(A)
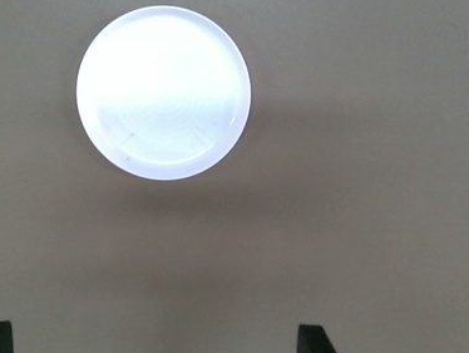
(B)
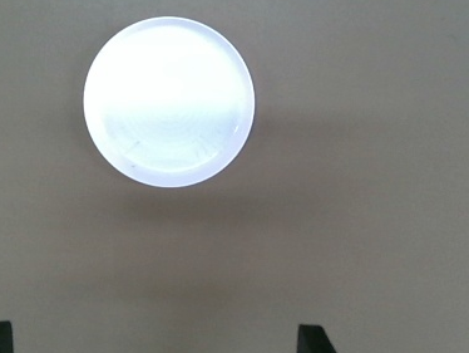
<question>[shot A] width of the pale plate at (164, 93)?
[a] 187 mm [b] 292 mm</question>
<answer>a</answer>
